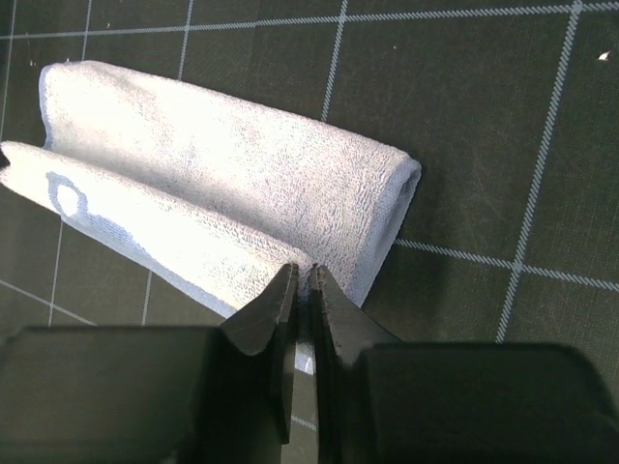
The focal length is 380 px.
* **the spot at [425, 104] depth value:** 179 millimetres.
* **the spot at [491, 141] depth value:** 166 millimetres.
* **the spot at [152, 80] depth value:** 239 millimetres.
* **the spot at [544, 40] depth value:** 158 millimetres.
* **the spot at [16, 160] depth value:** 234 millimetres.
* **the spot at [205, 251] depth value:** 163 millimetres.
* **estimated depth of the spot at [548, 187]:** 157 millimetres.
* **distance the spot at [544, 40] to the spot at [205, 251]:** 169 millimetres.
